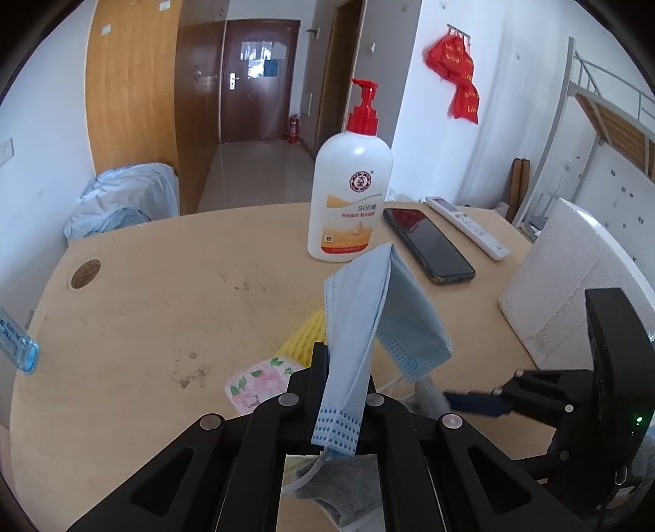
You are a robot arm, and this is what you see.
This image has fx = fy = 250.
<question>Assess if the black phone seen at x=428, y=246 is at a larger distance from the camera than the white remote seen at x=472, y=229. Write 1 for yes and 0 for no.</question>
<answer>0</answer>
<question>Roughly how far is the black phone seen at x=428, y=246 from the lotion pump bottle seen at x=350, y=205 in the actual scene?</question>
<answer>5.7 in.</answer>
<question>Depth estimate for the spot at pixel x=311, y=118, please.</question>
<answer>104.3 in.</answer>
